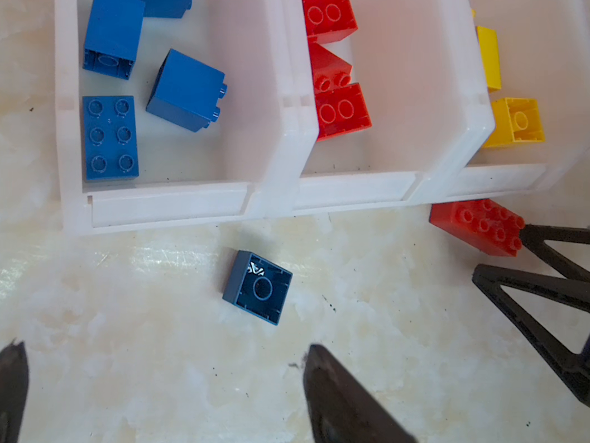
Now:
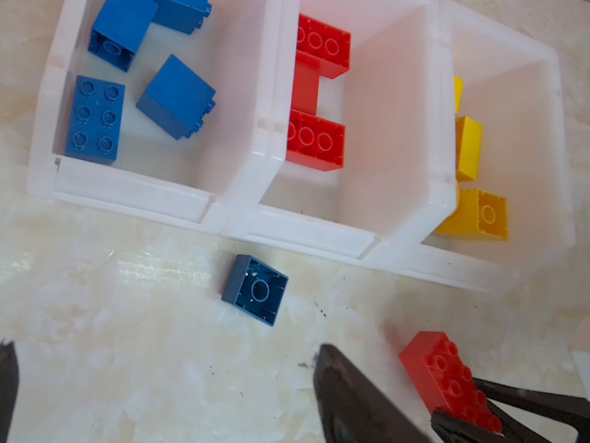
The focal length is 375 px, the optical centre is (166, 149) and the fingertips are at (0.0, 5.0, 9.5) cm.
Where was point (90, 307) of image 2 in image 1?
[84, 312]
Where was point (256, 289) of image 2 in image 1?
[259, 287]
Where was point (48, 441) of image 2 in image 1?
out of view
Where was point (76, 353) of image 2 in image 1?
[72, 360]
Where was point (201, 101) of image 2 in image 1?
[212, 89]
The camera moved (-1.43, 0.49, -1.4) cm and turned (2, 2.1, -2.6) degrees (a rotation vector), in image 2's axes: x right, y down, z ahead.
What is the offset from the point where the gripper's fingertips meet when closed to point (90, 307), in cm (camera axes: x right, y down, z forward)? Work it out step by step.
Match in image 1: (84, 312)
Lens distortion: small
With the camera's turn undone = (84, 312) rotated by (-2, -2.1, 2.6) degrees = (60, 325)
Shift in x = 60 - 90 = -30 px
Pixels from centre = 60 - 166 = -106 px
Depth = (focal length × move right - pixels from centre × move ahead) / shift = (375 × (-1.43) - (-106) × (-1.4)) / (-30) = (-536.25 - 148.4) / (-30) = -684.65 / (-30) = 22.8 cm
Right of the camera ≈ -4.6 cm
Down from the camera ≈ 9.0 cm
Offset = (right, down, depth) - fingertips = (-4.6, 9.0, 22.8) - (0.0, 5.0, 9.5) = (-4.6, 4.0, 13.3) cm
Between the fingers? no
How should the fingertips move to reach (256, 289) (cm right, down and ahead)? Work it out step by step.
Match in image 1: (259, 287)
Lens distortion: small
With the camera's turn undone = (259, 287) rotated by (-2, -2.1, 2.6) degrees = (239, 305)
Shift in x = 239 - 256 = -17 px
Pixels from centre = 239 - 166 = 73 px
Depth = (focal length × move right - pixels from centre × move ahead) / shift = (375 × (-1.43) - 73 × (-1.4)) / (-17) = (-536.25 - (-102.2)) / (-17) = -434.05 / (-17) = 25.5 cm
Right of the camera ≈ 6.1 cm
Down from the camera ≈ 8.9 cm
Offset = (right, down, depth) - fingertips = (6.1, 8.9, 25.5) - (0.0, 5.0, 9.5) = (6.1, 3.9, 16.0) cm
Between the fingers? no
